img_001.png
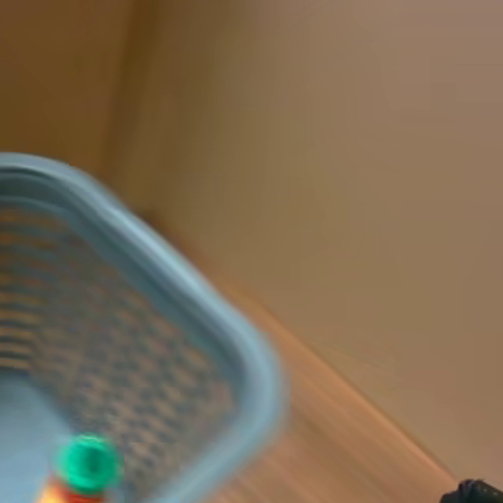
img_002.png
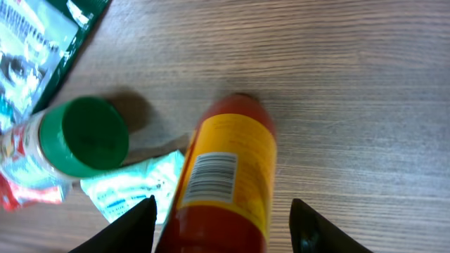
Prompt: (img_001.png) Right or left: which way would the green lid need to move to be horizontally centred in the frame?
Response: Right.

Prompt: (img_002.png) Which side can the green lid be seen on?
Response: Left.

